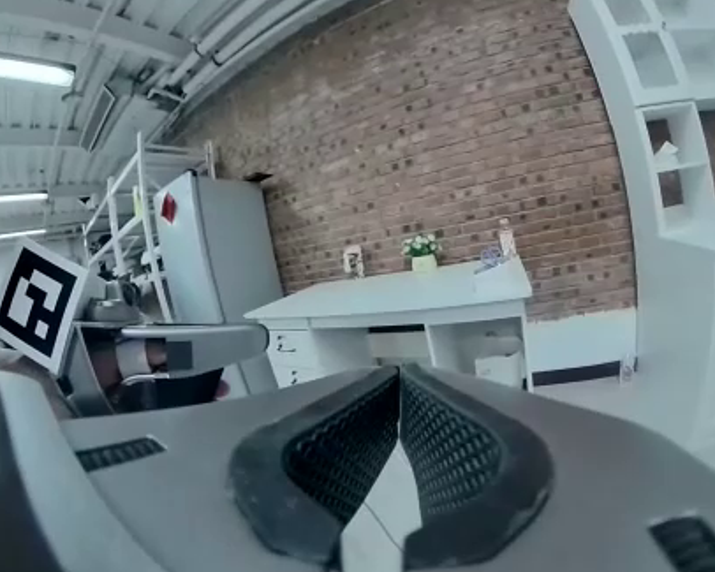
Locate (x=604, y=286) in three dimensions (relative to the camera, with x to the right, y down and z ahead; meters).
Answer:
(1.164, 0.052, 0.959)

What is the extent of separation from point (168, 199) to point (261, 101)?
38.43 inches

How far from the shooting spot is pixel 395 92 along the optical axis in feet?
3.89

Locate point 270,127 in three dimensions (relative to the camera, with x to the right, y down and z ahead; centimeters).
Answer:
(-65.3, -108.6, 165.9)

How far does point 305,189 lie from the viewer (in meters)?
1.63

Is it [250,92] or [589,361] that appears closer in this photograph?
[589,361]

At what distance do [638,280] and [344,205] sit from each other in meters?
1.59

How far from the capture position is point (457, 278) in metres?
1.00

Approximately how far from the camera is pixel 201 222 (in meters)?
1.36

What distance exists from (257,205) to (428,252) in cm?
118.2

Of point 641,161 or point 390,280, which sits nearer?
point 641,161

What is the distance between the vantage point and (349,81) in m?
1.29

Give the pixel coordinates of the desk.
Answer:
(402,294)

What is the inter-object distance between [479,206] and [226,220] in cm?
141.7

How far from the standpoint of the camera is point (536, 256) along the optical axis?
109.1 cm

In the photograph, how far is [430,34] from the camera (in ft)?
3.26

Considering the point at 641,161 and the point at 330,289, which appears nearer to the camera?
the point at 641,161

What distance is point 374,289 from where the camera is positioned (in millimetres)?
1190
